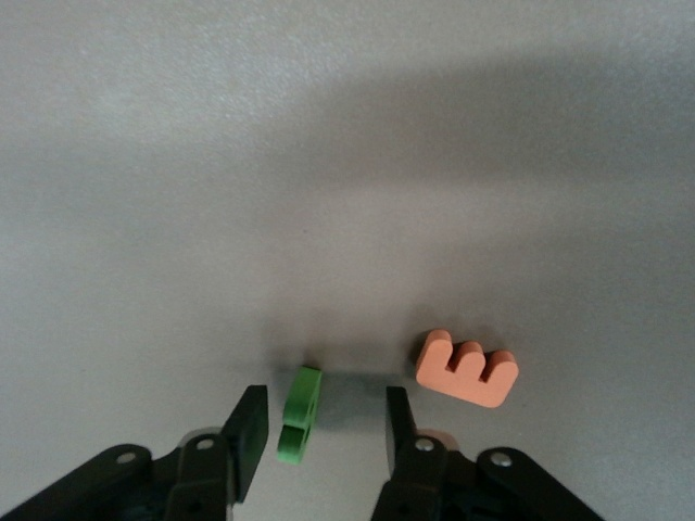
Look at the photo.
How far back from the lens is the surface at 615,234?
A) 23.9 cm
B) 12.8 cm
B

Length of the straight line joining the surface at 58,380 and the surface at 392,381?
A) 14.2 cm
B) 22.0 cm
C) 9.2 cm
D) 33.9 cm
A

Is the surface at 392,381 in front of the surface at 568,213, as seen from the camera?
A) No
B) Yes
A

